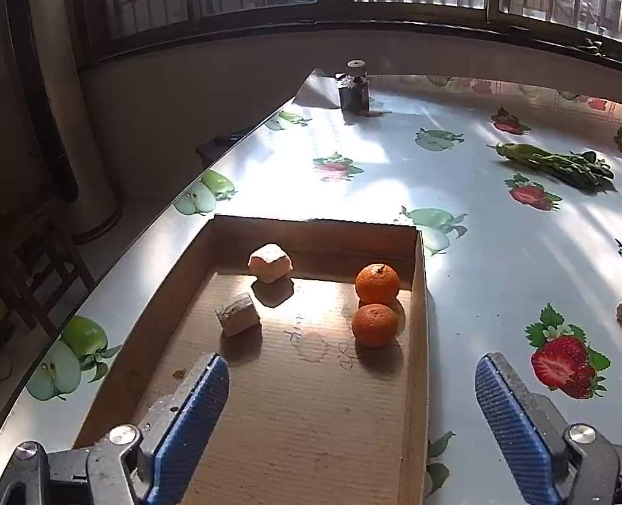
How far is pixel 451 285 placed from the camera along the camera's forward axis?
313mm

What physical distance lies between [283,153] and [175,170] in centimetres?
144.2

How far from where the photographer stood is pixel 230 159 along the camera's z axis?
19.63 inches

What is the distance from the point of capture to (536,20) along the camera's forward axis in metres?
0.999

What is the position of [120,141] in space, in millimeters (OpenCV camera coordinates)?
(-1041, -590, 1778)

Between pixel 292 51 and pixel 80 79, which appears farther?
pixel 80 79

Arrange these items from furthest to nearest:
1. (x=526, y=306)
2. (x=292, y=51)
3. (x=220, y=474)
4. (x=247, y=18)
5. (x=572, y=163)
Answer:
(x=247, y=18) > (x=292, y=51) > (x=572, y=163) > (x=526, y=306) > (x=220, y=474)

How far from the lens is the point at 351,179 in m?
0.469

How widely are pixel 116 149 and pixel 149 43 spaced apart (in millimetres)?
612

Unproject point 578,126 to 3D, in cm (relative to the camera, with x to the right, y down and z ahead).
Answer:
(50.8, -24.9, 55.8)

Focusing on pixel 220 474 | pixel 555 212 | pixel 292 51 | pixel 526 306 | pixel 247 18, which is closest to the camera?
pixel 220 474

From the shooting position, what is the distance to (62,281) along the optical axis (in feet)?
4.841

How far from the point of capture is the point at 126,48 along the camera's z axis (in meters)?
1.544

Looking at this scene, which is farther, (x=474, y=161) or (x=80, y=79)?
(x=80, y=79)

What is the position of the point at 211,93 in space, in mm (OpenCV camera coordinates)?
(-439, -678, 1473)

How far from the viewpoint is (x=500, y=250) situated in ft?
1.112

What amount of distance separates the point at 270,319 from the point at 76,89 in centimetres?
185.1

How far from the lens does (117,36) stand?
163.1 centimetres

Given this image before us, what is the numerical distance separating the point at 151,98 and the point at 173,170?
0.394 metres

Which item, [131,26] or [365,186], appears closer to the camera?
[365,186]

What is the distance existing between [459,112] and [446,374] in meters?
0.575

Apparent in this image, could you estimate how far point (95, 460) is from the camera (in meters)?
0.068

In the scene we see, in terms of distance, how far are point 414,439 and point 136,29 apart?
2.146m
